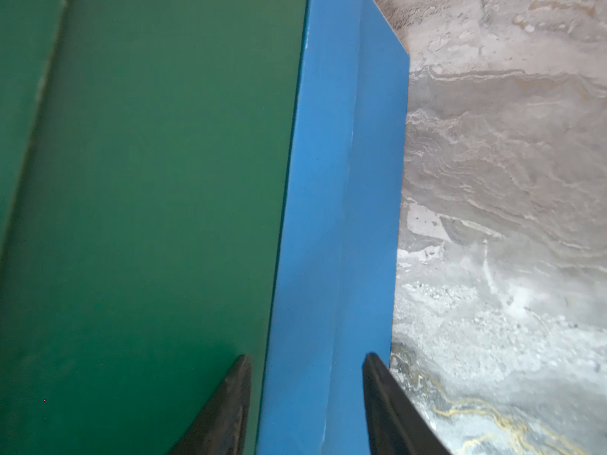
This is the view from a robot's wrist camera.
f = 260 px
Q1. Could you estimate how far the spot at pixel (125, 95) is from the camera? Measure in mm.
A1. 69

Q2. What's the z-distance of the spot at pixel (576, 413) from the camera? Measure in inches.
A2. 4.8

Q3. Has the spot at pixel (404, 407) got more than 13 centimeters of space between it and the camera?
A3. No

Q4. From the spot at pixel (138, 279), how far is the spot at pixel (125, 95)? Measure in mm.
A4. 47

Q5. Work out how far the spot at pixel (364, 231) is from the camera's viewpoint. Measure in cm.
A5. 16.3

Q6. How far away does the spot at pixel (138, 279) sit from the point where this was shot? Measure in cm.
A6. 7.6

